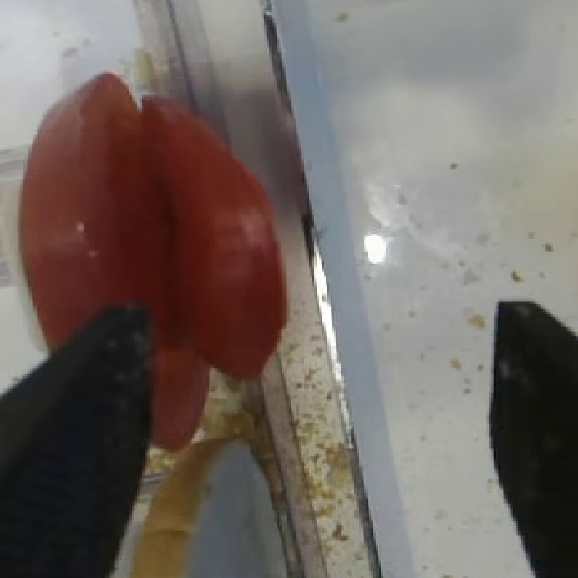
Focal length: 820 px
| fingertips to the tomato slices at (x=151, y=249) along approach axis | 5 cm. |
